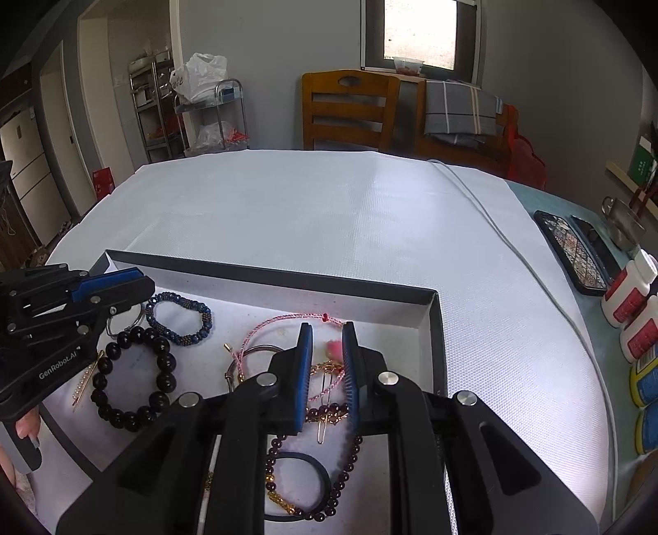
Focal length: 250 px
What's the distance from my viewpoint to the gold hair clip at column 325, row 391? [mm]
139 mm

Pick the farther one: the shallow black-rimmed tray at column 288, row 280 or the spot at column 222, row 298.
the spot at column 222, row 298

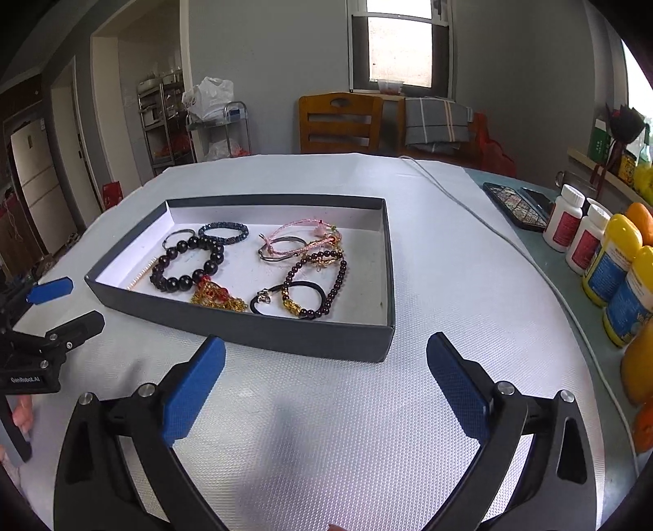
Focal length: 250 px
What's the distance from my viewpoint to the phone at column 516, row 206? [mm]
328 mm

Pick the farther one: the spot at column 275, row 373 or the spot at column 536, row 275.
the spot at column 536, row 275

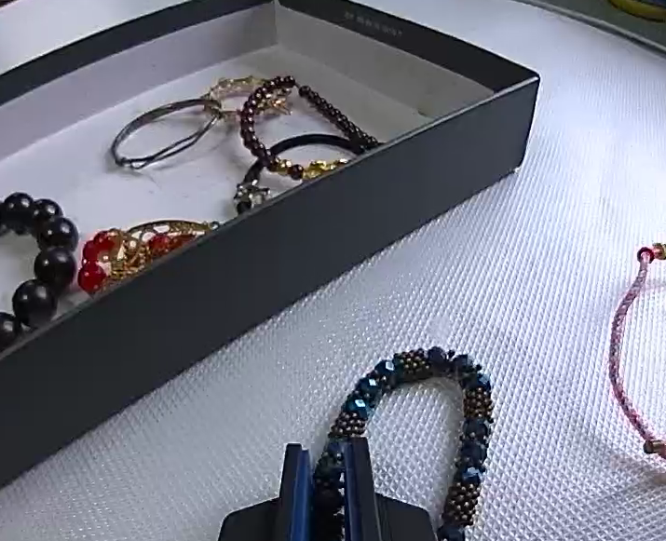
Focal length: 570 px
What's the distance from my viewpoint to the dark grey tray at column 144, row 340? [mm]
135 mm

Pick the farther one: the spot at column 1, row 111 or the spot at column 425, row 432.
the spot at column 1, row 111

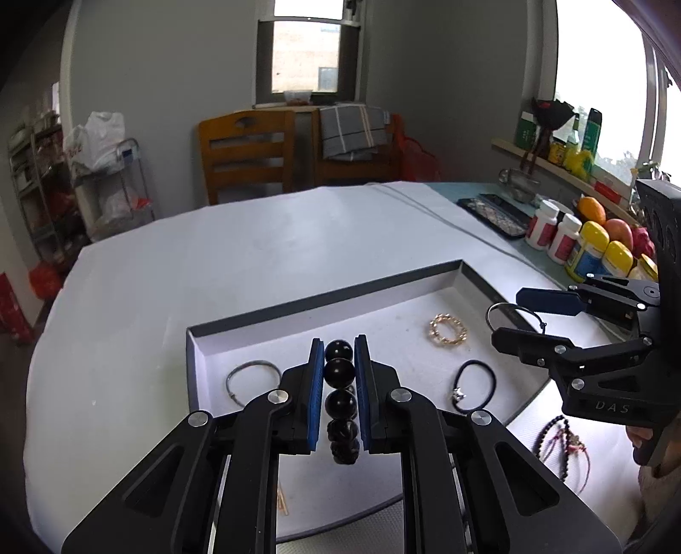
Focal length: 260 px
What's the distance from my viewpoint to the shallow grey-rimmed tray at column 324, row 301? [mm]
233 mm

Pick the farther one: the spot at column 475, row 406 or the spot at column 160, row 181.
the spot at column 160, row 181

